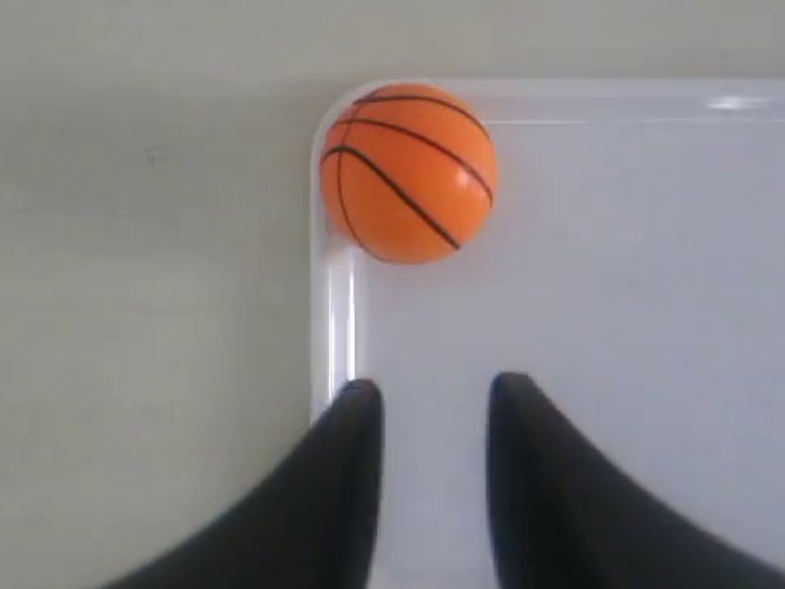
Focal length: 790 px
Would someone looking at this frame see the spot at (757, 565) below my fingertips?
yes
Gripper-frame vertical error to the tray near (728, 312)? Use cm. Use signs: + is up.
-5.3
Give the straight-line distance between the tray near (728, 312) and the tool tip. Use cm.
21.3
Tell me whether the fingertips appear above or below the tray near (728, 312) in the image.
below
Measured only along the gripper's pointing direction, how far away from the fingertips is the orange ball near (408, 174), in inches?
5.2
